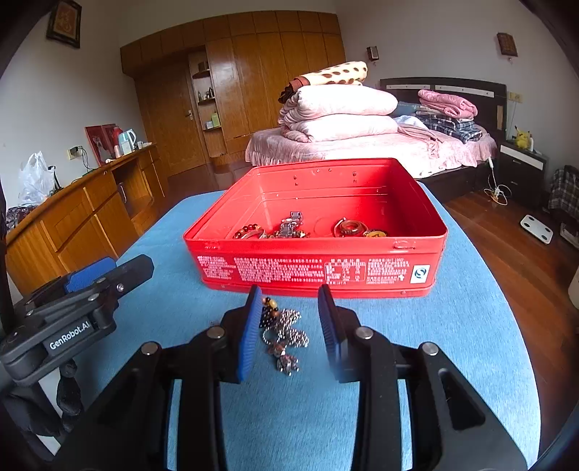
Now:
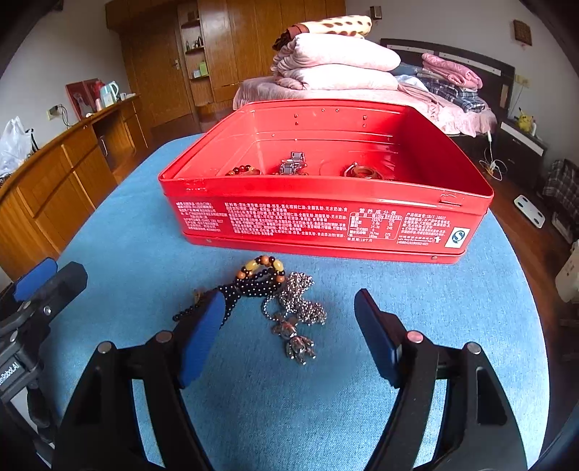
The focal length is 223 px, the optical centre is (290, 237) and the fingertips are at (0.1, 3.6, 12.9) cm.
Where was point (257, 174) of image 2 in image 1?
[260, 234]
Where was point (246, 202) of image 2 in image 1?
[250, 258]
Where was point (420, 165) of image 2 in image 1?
[402, 212]
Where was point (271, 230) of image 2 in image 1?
[269, 278]
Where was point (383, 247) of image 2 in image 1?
[356, 288]
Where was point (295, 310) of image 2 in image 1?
[285, 336]
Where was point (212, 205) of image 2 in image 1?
[225, 259]
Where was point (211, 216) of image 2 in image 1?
[224, 268]
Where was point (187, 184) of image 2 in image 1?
[206, 244]
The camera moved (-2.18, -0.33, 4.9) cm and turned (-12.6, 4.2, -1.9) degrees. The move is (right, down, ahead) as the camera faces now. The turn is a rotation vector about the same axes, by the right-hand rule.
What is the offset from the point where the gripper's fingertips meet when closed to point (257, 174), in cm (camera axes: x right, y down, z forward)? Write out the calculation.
Same point in image 1: (260, 234)
Lens distortion: too large to triangulate
Depth by eye ≈ 24.4 cm
Right of the camera ≈ -3.8 cm
Down from the camera ≈ -7.2 cm
From the fingertips = (right, down, depth) - fingertips = (-3.8, -7.2, 24.4) - (0.1, 3.6, 12.9) = (-3.9, -10.8, 11.5) cm
Would the fingertips close on that exact spot? no
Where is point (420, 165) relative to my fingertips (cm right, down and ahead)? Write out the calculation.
Same point in image 1: (402, 212)
Lens distortion: too large to triangulate
Depth by eye ≈ 23.8 cm
Right of the camera ≈ 16.6 cm
Down from the camera ≈ -9.2 cm
From the fingertips = (right, down, depth) - fingertips = (16.6, -9.2, 23.8) - (0.1, 3.6, 12.9) = (16.5, -12.8, 10.9) cm
Would the fingertips close on that exact spot? no
